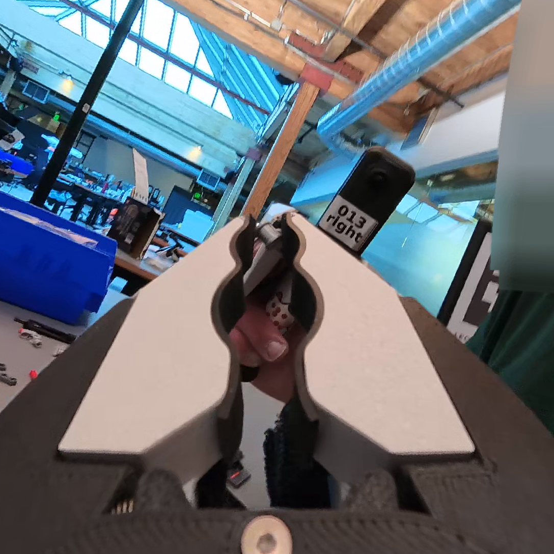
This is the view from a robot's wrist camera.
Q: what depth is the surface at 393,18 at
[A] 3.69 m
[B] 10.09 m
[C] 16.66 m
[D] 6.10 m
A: [A] 3.69 m
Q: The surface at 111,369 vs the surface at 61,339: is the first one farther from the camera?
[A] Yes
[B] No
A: [B] No
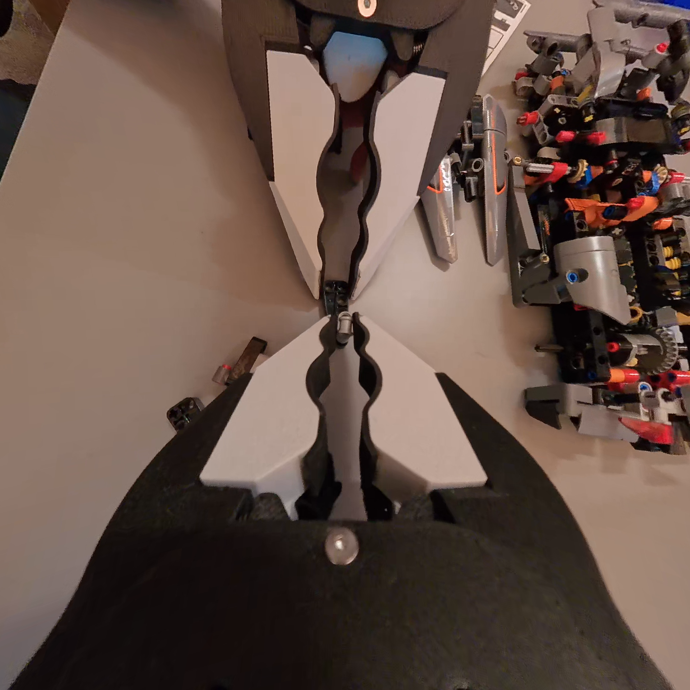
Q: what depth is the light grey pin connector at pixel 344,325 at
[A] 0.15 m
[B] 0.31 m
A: [A] 0.15 m
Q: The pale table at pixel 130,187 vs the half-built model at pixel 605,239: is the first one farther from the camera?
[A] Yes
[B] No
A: [A] Yes
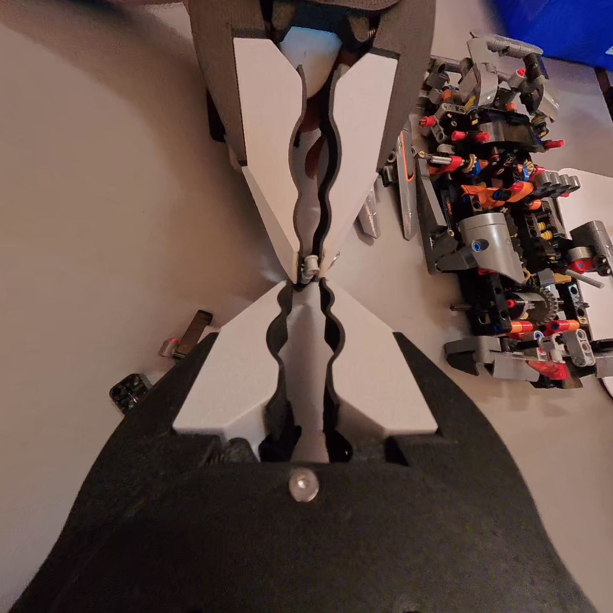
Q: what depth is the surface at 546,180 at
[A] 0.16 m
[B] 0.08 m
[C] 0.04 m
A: [A] 0.16 m
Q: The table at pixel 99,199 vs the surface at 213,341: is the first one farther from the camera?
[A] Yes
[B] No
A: [A] Yes
